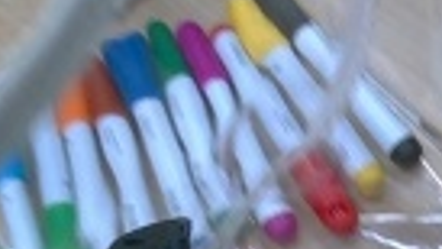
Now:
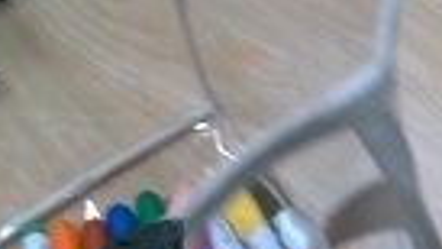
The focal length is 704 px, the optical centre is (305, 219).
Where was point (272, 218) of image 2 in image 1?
[293, 37]
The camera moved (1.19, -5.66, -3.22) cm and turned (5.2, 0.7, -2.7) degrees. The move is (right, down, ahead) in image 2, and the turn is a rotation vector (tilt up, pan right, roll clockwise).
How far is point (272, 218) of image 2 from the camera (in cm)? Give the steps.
Match in image 1: (293, 37)
Lens distortion: small
With the camera's turn undone = (293, 37) rotated by (-5.2, -0.7, 2.7) degrees = (292, 103)
Parallax in y = 103 - 218 = -115 px
Pixels from centre = 103 - 219 = -116 px
Depth = (focal length * move down - pixels from centre * move ahead) / parallax = (704 * (-5.66) - (-116) * (-3.22)) / (-115) = (-3984.64 - 373.52) / (-115) = -4358.16 / (-115) = 37.9 cm
